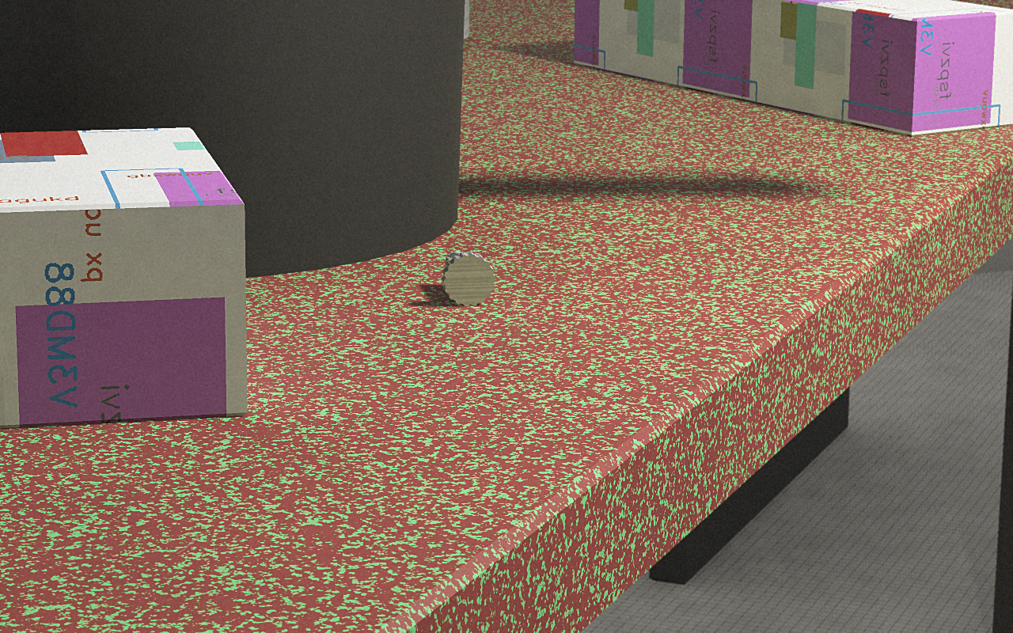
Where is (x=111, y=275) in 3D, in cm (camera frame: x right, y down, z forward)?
(-7.4, -0.8, 48.3)

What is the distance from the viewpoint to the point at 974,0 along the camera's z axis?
1.18m

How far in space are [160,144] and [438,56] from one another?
0.12m

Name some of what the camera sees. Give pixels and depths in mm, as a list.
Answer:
- bolt (468, 278): 584 mm

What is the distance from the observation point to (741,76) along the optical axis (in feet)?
2.90

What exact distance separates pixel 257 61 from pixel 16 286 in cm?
13.6

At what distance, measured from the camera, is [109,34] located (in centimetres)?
59.0

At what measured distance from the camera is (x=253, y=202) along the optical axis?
23.94 inches

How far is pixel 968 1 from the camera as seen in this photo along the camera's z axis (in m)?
1.18

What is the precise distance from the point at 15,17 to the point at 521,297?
132mm

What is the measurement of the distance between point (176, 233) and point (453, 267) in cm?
11.1

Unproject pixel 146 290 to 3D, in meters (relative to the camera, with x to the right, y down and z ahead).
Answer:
(-0.068, -0.005, 0.485)

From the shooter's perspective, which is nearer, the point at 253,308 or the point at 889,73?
the point at 253,308

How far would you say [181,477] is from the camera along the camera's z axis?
1.500 ft

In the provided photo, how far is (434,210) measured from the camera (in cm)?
65.5

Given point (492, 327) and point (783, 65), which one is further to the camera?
point (783, 65)

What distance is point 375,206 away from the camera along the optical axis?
63.0 centimetres

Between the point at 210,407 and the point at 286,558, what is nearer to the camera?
the point at 286,558
